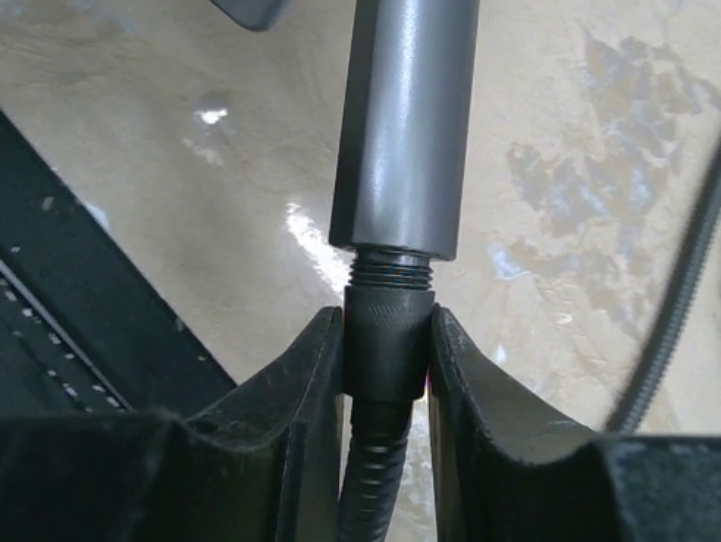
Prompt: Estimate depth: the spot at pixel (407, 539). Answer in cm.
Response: 28.5 cm

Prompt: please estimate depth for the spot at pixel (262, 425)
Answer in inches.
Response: 3.0 in

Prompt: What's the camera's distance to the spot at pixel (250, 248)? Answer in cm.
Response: 26.5 cm

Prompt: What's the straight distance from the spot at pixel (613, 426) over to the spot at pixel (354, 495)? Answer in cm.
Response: 23.3 cm

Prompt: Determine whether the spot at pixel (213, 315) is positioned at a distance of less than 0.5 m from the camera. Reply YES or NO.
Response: YES

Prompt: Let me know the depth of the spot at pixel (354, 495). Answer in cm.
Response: 13.8 cm

